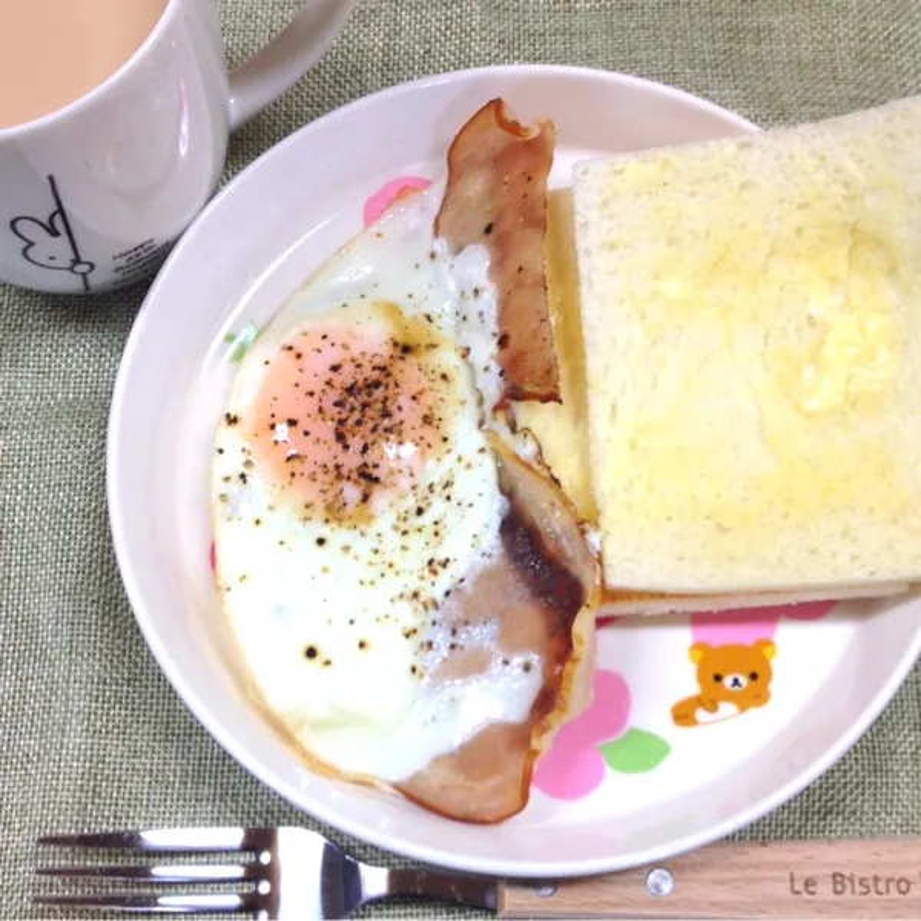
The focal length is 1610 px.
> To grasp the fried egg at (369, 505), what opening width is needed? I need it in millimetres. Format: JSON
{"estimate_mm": 72}
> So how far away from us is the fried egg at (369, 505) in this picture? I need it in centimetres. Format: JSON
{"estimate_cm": 39.1}
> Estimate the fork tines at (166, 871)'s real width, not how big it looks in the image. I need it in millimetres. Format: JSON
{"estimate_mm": 19}
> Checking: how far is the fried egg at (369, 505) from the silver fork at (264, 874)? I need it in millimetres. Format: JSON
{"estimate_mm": 90}
